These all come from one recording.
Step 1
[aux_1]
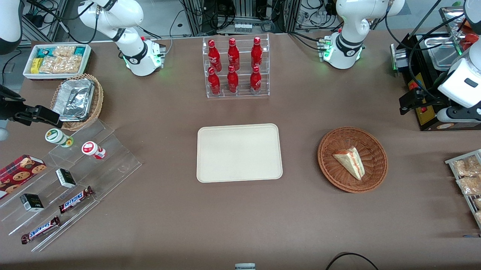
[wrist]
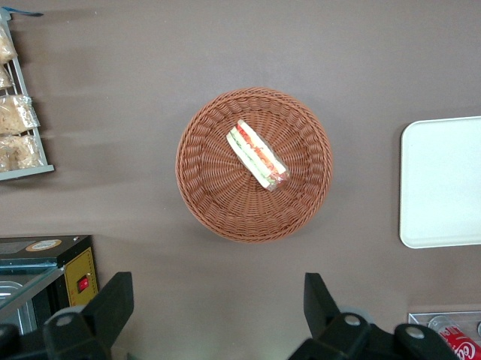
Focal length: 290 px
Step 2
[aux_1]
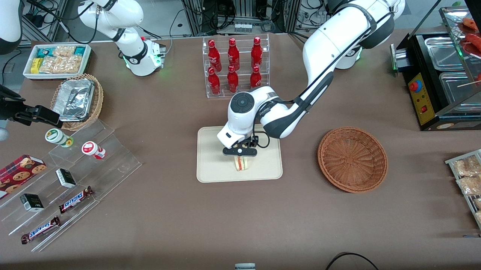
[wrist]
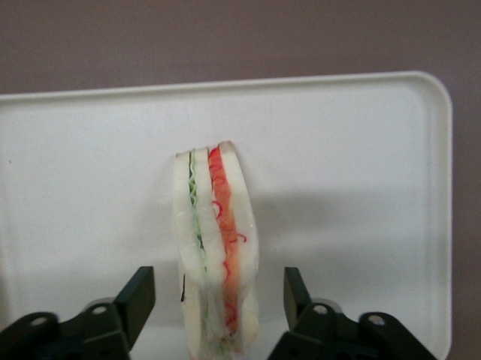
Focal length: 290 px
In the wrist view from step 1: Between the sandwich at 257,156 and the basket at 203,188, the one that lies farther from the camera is the basket.
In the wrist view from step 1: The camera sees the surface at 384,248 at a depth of 62 centimetres.
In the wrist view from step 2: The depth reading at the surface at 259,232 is 25 centimetres.
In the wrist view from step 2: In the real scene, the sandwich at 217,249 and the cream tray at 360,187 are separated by 14 centimetres, point to point.
